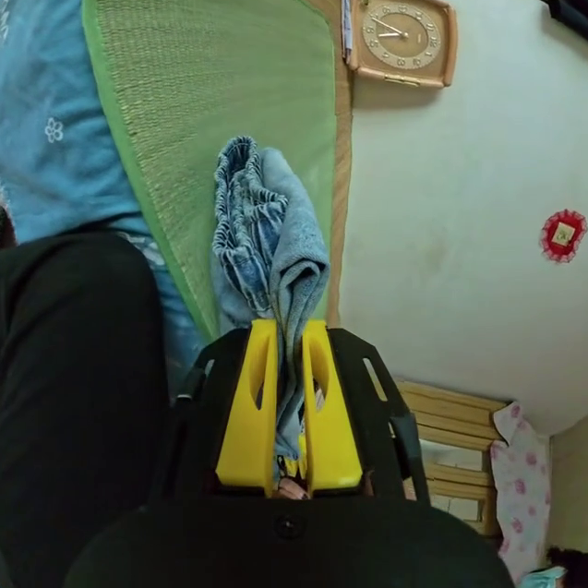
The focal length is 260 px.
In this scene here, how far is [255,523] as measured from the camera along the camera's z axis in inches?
1.60

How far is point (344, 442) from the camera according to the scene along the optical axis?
0.066m

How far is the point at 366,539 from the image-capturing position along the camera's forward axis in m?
0.037

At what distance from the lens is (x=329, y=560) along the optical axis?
0.033m

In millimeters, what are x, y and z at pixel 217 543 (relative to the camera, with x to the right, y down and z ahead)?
(-16, 51, 36)

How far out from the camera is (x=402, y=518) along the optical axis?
4.1 centimetres

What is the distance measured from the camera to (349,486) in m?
0.056

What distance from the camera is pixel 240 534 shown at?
0.038 metres

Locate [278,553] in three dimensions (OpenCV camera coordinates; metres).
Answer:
(-0.003, 0.051, 0.035)

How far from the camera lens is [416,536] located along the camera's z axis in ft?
0.119

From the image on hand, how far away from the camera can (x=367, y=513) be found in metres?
0.042

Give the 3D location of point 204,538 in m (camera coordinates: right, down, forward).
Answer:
(-0.019, 0.050, 0.037)
